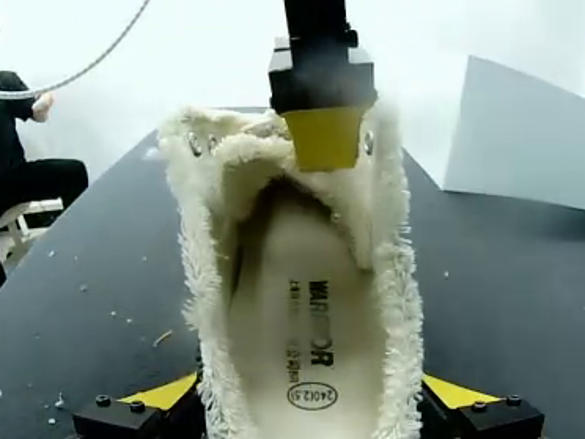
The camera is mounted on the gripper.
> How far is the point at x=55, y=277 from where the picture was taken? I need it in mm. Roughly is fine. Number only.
183
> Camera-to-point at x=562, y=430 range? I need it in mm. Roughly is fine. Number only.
92
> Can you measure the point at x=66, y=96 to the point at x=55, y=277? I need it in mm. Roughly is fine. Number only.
1608
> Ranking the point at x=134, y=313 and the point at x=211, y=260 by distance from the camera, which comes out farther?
point at x=134, y=313
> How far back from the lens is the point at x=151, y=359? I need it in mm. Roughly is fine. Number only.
136
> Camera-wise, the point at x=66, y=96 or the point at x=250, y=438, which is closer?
point at x=250, y=438
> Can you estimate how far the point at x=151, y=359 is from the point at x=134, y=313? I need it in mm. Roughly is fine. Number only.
35
